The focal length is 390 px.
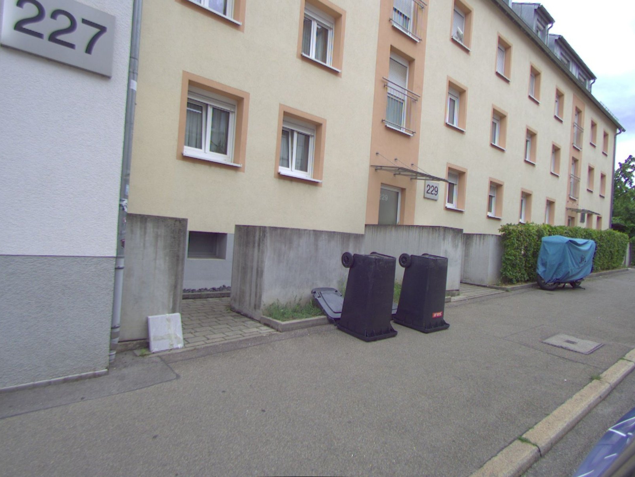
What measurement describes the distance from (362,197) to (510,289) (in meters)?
4.08

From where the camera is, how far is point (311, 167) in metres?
9.23

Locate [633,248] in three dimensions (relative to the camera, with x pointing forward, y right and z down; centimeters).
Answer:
(2049, 1597, 48)

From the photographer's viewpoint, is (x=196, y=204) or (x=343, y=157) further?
(x=343, y=157)

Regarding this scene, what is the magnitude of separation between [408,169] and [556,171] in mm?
13512

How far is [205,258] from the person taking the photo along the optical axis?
7.23 m

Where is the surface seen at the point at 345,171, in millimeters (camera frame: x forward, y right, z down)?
(9626, 671, -1566)

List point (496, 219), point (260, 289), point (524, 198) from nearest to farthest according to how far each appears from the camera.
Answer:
point (260, 289)
point (496, 219)
point (524, 198)

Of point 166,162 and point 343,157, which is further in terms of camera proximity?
point 343,157

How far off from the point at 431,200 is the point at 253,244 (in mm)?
8074

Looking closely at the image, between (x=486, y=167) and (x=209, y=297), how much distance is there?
11671 millimetres

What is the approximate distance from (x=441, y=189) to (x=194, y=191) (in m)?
8.27

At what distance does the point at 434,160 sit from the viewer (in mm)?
12209

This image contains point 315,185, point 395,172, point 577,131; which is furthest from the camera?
point 577,131

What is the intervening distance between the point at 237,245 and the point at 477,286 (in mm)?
6248

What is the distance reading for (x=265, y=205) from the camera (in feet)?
26.5

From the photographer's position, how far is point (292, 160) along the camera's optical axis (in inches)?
349

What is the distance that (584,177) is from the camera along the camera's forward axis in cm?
2217

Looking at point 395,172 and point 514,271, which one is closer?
point 514,271

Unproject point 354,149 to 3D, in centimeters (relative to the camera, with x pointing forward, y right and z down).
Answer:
(977, 90, -212)

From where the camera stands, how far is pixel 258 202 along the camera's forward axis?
315 inches

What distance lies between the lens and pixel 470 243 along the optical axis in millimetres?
10233

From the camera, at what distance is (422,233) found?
27.1 feet
